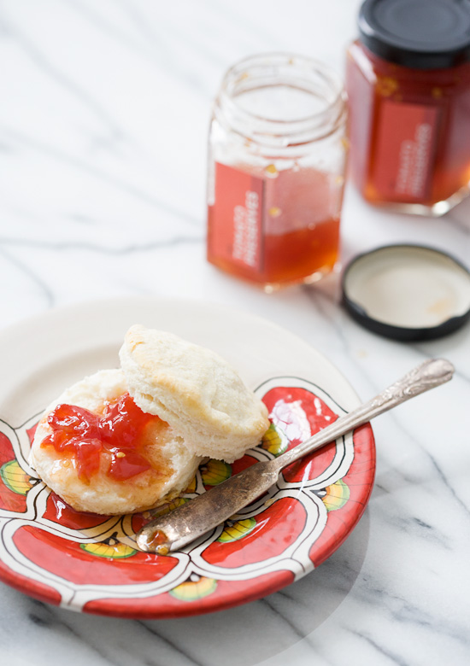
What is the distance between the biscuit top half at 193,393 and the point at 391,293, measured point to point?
approximately 18.2 cm

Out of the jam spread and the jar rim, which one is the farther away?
the jar rim

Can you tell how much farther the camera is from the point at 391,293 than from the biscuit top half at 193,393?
approximately 14.7 cm

